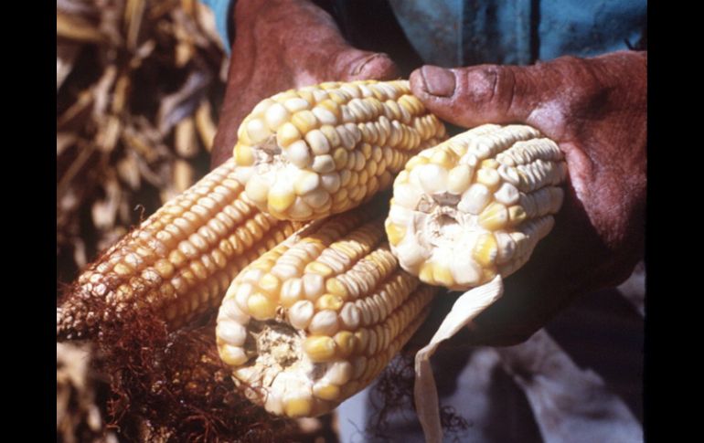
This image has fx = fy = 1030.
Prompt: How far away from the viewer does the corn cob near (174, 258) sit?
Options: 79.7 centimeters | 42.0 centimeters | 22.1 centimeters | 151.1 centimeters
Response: 42.0 centimeters

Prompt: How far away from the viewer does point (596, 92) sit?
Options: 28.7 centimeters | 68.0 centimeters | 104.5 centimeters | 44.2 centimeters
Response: 44.2 centimeters

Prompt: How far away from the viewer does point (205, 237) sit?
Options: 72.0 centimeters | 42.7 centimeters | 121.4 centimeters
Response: 42.7 centimeters

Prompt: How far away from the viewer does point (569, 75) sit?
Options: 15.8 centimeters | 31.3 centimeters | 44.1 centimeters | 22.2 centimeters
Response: 44.1 centimeters

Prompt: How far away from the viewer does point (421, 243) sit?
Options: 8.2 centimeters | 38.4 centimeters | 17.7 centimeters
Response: 38.4 centimeters

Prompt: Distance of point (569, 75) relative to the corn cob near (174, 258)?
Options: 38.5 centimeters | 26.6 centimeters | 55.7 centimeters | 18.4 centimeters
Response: 18.4 centimeters

